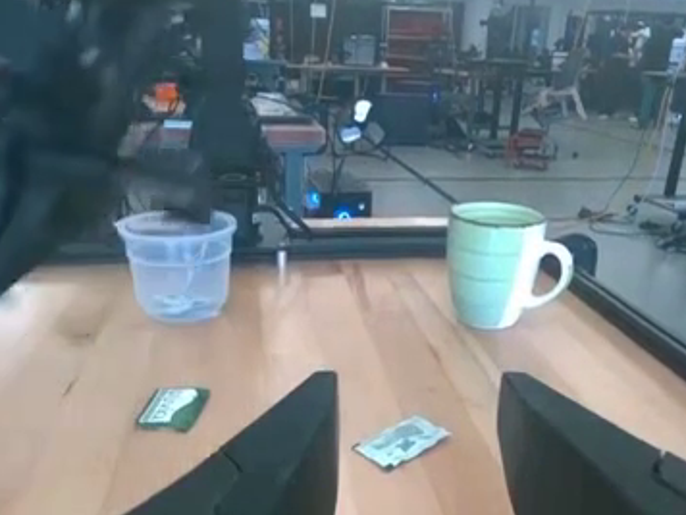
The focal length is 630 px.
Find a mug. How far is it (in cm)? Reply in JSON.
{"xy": [500, 245], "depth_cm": 54.8}
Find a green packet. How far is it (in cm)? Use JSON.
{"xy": [178, 404], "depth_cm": 45.0}
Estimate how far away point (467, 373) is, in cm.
51.3
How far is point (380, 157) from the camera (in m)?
4.65
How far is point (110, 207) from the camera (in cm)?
35.4
